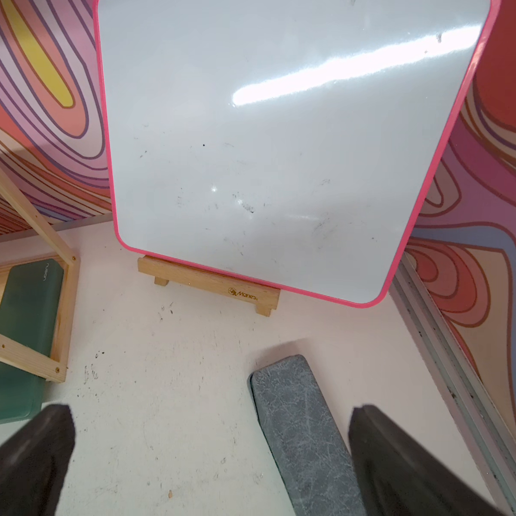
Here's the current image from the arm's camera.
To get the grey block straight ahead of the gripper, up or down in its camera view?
down
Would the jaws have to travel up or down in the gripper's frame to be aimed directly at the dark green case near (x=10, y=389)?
down
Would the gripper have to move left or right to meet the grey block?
right
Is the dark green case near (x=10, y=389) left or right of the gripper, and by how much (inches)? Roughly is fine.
left: 9 inches
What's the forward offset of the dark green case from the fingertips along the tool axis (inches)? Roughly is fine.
approx. 7 inches
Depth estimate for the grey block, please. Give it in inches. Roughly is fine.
approx. 11 inches
